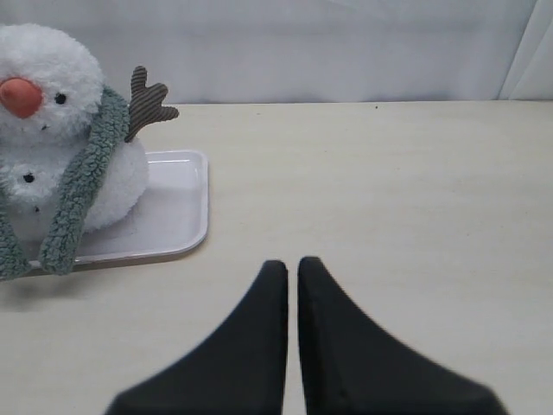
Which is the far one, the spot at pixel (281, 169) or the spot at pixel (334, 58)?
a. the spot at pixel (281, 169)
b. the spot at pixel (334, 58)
b. the spot at pixel (334, 58)

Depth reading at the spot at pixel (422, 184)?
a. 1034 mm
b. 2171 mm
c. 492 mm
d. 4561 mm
c. 492 mm

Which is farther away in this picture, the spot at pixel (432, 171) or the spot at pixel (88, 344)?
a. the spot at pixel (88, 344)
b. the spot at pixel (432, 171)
b. the spot at pixel (432, 171)

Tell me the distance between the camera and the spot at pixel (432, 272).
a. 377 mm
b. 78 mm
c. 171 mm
a. 377 mm

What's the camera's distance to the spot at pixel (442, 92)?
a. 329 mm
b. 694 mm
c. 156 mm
b. 694 mm

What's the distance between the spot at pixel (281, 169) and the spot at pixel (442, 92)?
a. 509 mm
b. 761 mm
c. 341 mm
c. 341 mm

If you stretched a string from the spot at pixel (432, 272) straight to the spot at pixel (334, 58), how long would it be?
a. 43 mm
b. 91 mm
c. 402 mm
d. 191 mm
c. 402 mm

